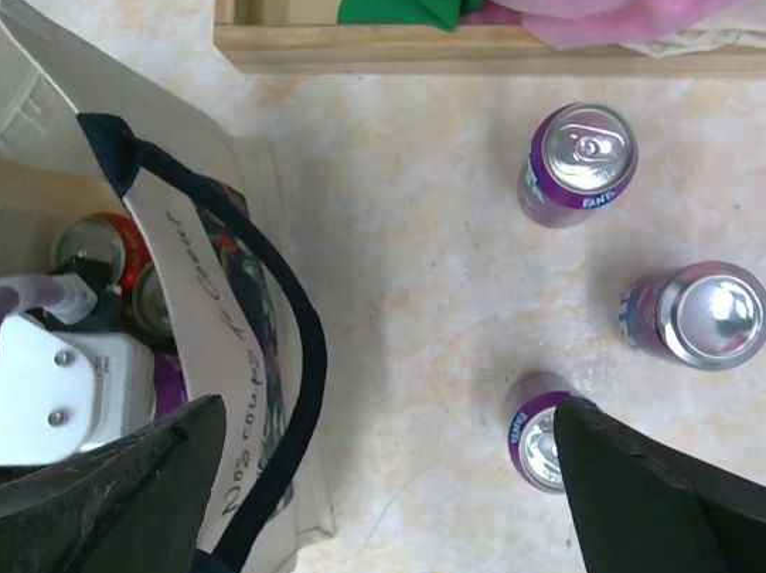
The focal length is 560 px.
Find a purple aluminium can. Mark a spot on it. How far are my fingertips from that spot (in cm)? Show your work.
Where the fingertips would meet: pixel (389, 402), depth: about 14.9 cm
Purple aluminium can: pixel (581, 163), depth: about 32.6 cm
Forward = object depth - fingertip depth = 32.6 - 14.9 = 17.7 cm
Right of the fingertips: about 10.9 cm
Down from the fingertips: about -11.7 cm
Straight-line distance = sqrt(forward^2 + right^2 + down^2) = sqrt(17.7^2 + 10.9^2 + (-11.7)^2) = 23.9 cm
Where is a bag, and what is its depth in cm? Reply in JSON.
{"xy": [46, 111], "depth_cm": 26.1}
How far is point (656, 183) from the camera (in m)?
0.429
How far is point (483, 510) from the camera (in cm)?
45.3
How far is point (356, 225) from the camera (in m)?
0.459
